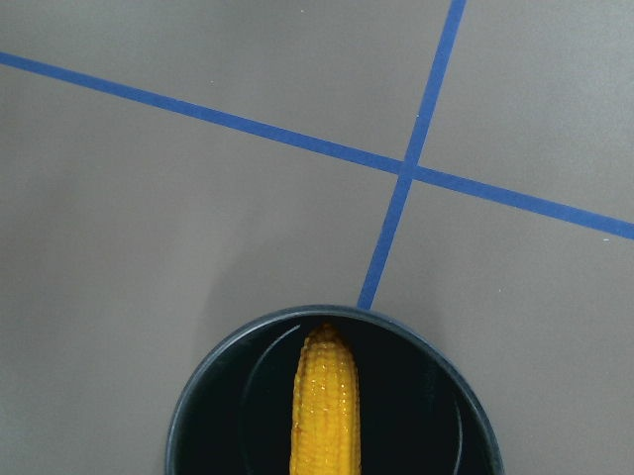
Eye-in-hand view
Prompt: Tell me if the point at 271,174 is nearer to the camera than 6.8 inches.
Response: No

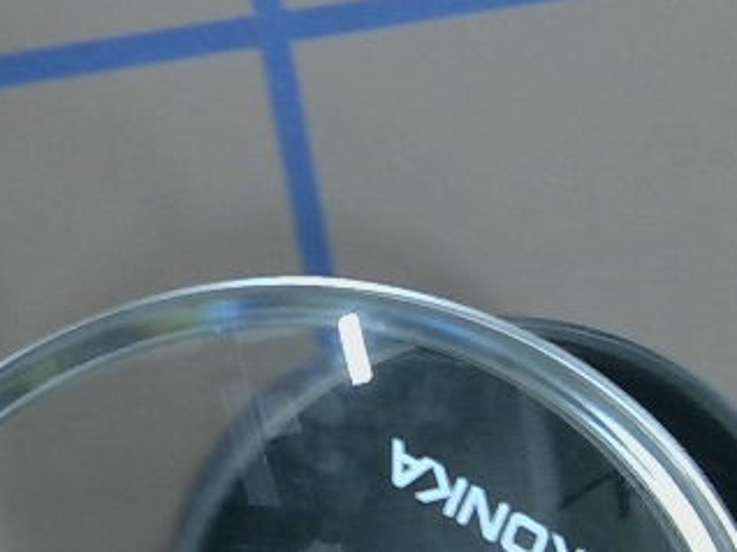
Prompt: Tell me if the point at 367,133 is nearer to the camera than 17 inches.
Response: Yes

